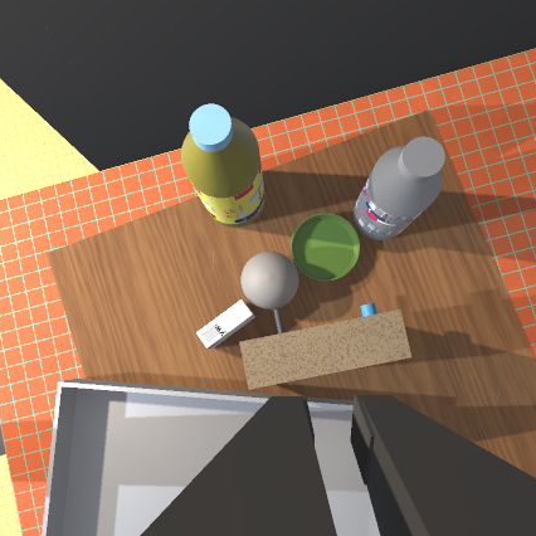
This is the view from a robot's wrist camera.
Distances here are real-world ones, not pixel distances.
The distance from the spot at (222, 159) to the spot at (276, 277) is 12.8 centimeters.
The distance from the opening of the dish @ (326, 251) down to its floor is 1.1 centimeters.
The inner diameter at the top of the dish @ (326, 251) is 6.6 centimeters.
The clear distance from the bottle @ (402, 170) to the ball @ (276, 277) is 7.9 centimeters.
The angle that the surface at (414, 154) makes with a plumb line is 90 deg.
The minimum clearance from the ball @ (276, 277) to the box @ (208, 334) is 0.4 centimeters.
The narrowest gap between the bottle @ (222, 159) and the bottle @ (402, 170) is 9.3 centimeters.
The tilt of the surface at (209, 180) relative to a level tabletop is 61 deg.
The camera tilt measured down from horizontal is 81 deg.
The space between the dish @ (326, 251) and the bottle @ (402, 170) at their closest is 0.7 centimeters.
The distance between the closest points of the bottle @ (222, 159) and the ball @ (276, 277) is 3.9 centimeters.
